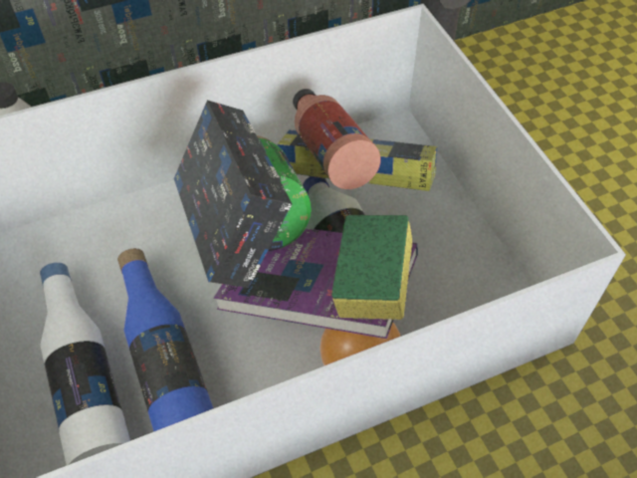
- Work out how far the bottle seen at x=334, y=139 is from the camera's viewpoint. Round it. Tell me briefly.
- Looks like 0.75 meters.
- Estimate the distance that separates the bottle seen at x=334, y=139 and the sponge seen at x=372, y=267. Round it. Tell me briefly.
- Looks like 0.15 meters.
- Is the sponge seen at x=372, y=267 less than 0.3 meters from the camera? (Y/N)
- N
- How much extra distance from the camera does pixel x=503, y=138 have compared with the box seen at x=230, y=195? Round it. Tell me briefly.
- Approximately 0.15 meters.
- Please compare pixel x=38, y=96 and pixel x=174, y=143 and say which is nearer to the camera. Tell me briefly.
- Closer: pixel x=174, y=143
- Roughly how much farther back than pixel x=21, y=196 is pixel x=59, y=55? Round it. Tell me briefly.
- Something like 0.31 meters.
